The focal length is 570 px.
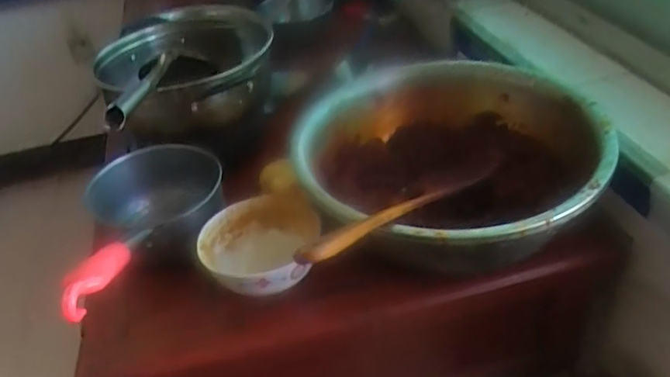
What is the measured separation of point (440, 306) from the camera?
2.049 ft

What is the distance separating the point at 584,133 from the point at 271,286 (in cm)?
40.3

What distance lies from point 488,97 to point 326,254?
0.43 metres

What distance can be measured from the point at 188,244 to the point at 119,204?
22.4 cm

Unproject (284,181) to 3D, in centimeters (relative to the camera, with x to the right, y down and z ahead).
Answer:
(-6.7, -1.0, 76.1)

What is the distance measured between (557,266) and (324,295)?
10.07 inches

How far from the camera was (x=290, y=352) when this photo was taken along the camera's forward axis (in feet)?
2.05

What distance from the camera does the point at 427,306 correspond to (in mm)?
621

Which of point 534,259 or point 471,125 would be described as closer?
point 534,259

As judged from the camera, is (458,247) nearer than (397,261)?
Yes

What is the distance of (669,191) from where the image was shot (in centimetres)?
55.6

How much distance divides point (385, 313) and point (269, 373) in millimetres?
151

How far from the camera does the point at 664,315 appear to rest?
64.3cm

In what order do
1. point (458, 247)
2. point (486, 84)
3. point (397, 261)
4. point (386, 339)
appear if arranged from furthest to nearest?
point (486, 84) → point (386, 339) → point (397, 261) → point (458, 247)

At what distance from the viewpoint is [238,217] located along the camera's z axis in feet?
2.20

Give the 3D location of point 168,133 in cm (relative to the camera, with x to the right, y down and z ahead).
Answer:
(-23.9, -7.8, 82.4)

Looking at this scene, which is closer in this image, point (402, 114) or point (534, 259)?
point (534, 259)

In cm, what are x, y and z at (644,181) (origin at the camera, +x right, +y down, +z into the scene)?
(32.0, -0.7, 59.4)

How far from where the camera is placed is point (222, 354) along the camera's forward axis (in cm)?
60.3

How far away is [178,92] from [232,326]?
0.30m

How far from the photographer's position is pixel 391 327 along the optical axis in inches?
24.98

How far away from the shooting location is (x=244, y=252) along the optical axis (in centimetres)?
67.5

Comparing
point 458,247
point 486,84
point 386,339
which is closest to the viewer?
point 458,247
